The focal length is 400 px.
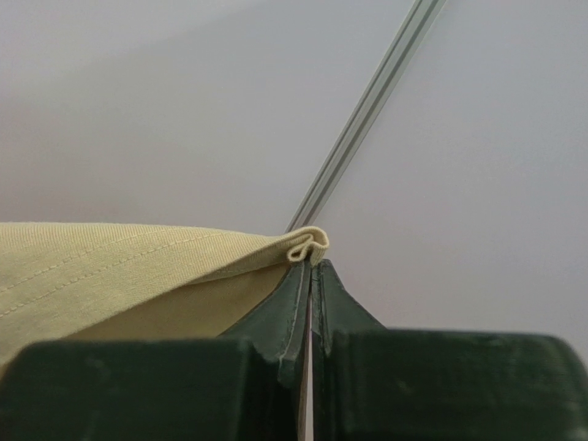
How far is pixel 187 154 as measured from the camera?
0.679 m

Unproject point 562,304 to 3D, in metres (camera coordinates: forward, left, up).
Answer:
(0.540, -0.381, -0.118)

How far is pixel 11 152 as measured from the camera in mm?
615

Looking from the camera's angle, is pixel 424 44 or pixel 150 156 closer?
pixel 424 44

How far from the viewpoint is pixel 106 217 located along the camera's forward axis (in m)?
0.709

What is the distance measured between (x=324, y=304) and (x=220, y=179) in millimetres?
647

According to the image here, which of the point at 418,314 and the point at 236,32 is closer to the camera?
the point at 236,32

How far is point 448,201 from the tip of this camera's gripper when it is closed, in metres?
0.521

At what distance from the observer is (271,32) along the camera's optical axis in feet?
1.979

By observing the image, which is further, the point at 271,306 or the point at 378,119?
the point at 378,119

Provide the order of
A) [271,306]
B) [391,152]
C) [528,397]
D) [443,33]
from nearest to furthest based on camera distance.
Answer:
[528,397] → [271,306] → [443,33] → [391,152]

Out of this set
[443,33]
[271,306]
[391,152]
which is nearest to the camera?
[271,306]

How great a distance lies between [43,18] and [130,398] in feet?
2.168

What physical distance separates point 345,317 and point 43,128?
0.669 metres

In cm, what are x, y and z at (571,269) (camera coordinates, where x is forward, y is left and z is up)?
(52.7, -38.4, -6.7)

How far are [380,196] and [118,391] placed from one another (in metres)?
0.675

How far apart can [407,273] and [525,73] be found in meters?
0.349

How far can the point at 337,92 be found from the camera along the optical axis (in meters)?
0.673

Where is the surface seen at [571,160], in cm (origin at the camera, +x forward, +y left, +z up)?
(50.2, -36.5, 7.9)

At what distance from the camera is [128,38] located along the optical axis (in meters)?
0.570

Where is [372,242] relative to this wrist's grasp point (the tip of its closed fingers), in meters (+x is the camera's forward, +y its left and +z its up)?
(0.557, -0.135, -0.022)

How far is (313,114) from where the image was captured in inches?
27.02

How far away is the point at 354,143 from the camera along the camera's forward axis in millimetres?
699

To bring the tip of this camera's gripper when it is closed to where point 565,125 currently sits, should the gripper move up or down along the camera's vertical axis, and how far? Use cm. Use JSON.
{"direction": "up", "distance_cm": 14.1}

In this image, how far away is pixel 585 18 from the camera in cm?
47.2

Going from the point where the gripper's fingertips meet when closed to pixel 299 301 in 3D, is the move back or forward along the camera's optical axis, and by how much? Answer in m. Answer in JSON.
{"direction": "back", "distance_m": 0.052}

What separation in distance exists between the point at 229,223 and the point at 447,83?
45.6 cm
